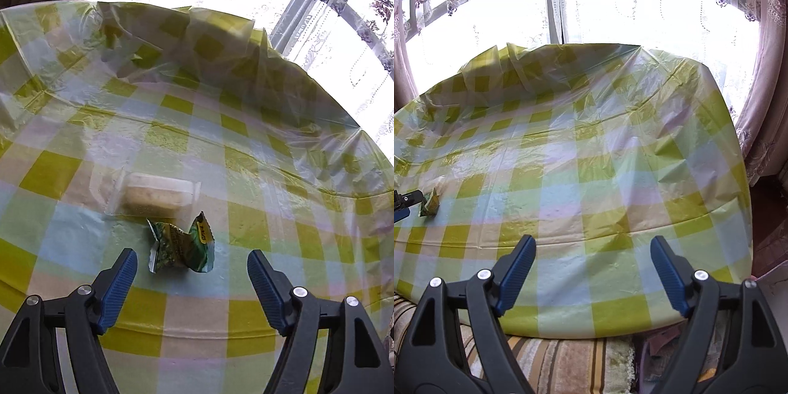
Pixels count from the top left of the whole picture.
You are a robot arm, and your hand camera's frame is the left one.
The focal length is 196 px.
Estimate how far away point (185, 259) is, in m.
0.145
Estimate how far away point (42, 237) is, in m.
0.128
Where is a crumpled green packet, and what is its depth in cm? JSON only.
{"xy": [184, 246], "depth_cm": 14.3}
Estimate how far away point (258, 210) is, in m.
0.233
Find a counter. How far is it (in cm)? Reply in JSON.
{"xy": [36, 172], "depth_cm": 15.6}
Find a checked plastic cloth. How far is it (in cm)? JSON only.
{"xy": [258, 222], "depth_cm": 22.2}
